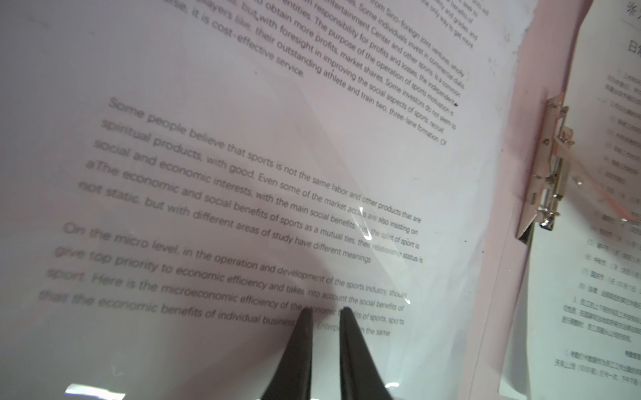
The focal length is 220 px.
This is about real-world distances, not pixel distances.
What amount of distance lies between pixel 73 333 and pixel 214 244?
0.162 feet

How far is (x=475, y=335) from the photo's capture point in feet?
0.475

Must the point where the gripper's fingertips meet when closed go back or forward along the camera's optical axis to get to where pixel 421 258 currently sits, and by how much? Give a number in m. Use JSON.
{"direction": "forward", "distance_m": 0.031}

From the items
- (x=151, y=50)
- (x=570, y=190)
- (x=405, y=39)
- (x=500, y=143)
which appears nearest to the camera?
(x=151, y=50)

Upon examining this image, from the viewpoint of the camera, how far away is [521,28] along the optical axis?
5.88 inches

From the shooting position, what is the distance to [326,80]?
10.2 centimetres

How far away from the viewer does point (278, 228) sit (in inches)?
3.87

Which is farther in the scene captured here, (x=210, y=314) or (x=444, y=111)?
(x=444, y=111)

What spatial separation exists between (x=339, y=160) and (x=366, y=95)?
1.31 inches

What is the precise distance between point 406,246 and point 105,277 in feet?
0.422

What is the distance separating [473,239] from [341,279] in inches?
3.60

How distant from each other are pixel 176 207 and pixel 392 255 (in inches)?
4.01

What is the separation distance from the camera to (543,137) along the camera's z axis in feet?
0.520

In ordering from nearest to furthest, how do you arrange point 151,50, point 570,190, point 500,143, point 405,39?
1. point 151,50
2. point 405,39
3. point 500,143
4. point 570,190

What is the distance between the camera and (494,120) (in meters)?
0.143

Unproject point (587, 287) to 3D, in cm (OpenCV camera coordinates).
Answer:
(22.5, 7.3, 19.0)

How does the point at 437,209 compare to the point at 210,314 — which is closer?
the point at 210,314

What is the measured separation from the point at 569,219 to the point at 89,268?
292mm

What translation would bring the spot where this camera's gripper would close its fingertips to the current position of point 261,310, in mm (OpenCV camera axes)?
(-26, -4, 4)

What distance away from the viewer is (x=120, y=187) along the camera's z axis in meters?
0.077

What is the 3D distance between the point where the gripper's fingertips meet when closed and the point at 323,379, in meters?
0.037

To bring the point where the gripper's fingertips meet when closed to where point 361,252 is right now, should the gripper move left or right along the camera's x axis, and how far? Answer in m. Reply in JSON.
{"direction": "right", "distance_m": 0.021}

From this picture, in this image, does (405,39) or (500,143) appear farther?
(500,143)

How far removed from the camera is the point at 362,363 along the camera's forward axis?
65 millimetres

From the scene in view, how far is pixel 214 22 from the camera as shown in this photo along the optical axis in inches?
3.37

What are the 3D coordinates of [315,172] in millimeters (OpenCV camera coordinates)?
(-3, -10, 102)

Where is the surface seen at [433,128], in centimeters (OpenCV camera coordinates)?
(6.2, -3.6, 12.5)
